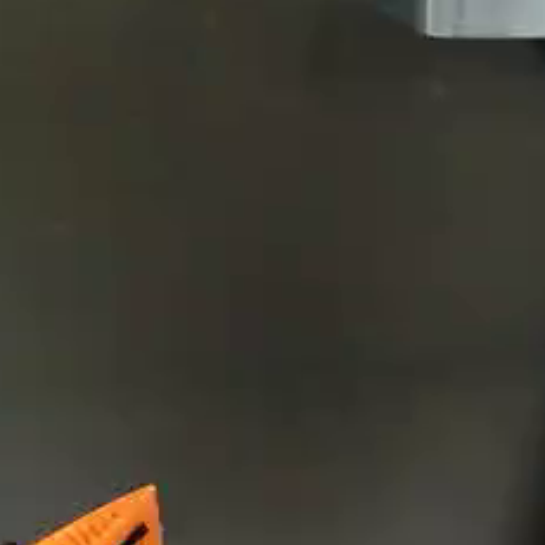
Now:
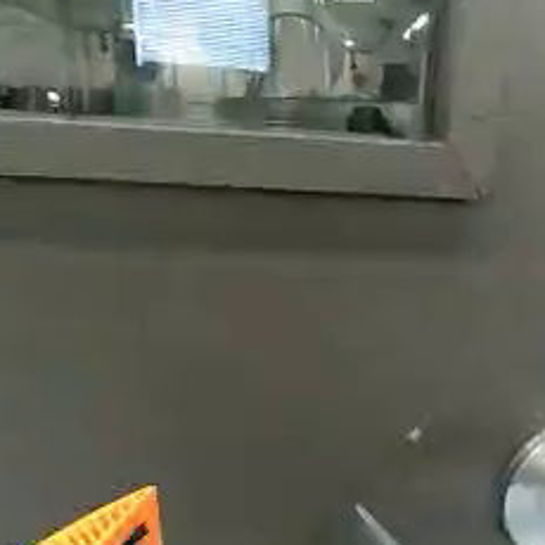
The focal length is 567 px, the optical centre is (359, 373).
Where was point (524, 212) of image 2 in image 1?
out of view
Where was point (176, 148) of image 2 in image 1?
out of view
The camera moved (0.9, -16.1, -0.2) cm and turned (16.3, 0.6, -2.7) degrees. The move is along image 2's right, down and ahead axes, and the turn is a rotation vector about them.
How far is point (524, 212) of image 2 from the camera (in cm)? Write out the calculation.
Same point in image 1: out of view, so can't triangulate
Depth by eye ≈ 22.8 cm
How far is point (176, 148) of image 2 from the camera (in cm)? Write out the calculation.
Same point in image 1: out of view, so can't triangulate
Depth by eye ≈ 20.7 cm
